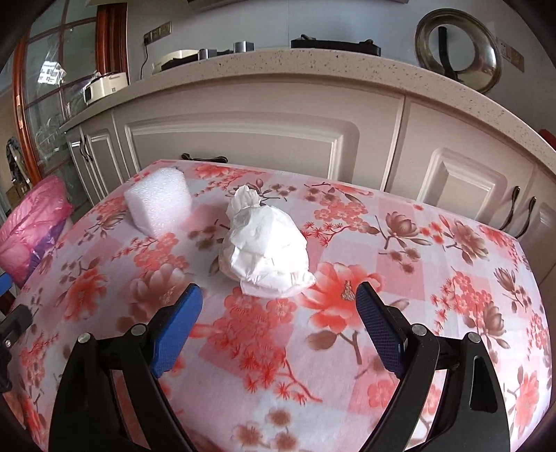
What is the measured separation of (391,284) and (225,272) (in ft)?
0.498

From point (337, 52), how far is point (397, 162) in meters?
0.190

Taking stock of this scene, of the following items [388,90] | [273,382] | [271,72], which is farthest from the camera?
[271,72]

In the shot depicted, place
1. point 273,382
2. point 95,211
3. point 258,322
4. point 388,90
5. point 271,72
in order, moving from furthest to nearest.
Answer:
1. point 95,211
2. point 271,72
3. point 388,90
4. point 258,322
5. point 273,382

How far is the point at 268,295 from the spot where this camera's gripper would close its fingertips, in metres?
0.025

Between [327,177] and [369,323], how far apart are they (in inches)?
11.89

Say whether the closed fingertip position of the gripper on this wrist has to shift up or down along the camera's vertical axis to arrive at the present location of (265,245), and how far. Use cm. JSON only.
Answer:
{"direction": "up", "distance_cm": 2.7}

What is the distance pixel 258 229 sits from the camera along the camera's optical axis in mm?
138

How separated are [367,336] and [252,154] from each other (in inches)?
13.83

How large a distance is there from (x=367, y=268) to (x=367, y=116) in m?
0.220

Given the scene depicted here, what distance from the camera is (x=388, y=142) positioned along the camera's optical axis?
0.910ft

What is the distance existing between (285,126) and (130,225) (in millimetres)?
287

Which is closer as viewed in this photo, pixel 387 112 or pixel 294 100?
pixel 387 112

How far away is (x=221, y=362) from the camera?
0.132 metres

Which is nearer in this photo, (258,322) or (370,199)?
(258,322)

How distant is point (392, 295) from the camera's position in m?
0.173

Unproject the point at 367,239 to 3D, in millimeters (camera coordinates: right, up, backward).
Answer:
(99, -11, -230)

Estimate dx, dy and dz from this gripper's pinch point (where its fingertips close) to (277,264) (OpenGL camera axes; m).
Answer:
(-0.002, 0.015, -0.004)

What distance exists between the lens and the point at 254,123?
1.121ft

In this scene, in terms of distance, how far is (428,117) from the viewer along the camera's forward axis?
0.734 feet

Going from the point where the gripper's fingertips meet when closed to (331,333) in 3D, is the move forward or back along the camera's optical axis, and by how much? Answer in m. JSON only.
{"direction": "forward", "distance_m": 0.021}

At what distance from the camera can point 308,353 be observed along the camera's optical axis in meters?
0.138

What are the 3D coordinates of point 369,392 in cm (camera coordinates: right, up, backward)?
(6.4, -11.6, -11.0)

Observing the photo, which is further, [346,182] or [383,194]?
[346,182]

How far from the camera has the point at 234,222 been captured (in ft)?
0.498

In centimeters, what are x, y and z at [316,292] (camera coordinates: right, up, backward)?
(3.1, -5.5, -18.0)

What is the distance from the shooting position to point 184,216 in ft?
0.834
